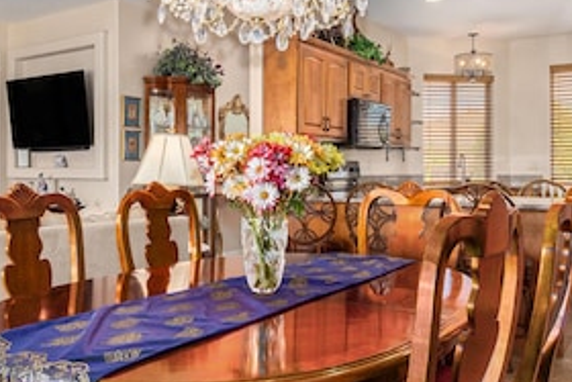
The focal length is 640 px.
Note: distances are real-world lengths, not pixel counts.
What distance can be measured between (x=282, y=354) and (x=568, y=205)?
1072 millimetres

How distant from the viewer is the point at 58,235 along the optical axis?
8.90 ft

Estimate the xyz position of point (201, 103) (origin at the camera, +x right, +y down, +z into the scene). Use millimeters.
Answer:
(-793, -808, 5804)

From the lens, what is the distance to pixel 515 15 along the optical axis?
22.2ft

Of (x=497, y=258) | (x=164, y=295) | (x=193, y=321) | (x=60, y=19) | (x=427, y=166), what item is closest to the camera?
(x=497, y=258)

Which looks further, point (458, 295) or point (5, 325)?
point (458, 295)

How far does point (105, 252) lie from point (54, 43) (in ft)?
12.1

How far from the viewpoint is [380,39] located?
732cm

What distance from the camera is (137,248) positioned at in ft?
11.0

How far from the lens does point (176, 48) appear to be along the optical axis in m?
5.56

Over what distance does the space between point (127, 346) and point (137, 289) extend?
1.93ft

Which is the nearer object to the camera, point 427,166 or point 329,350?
point 329,350

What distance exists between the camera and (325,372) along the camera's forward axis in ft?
3.65

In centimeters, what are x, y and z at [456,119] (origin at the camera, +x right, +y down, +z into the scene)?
(209, -90, 820)

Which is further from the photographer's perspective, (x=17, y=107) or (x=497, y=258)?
(x=17, y=107)

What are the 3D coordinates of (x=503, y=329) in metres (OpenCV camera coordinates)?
(0.40, 0.26, 1.25)

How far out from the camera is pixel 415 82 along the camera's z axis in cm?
806

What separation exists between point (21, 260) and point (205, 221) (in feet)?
11.7

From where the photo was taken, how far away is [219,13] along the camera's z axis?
310cm

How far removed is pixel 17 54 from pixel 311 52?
307 centimetres

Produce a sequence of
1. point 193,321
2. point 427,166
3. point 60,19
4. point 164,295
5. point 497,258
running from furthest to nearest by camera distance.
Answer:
1. point 427,166
2. point 60,19
3. point 164,295
4. point 193,321
5. point 497,258

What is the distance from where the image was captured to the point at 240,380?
105 cm

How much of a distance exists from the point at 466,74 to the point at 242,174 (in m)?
6.25
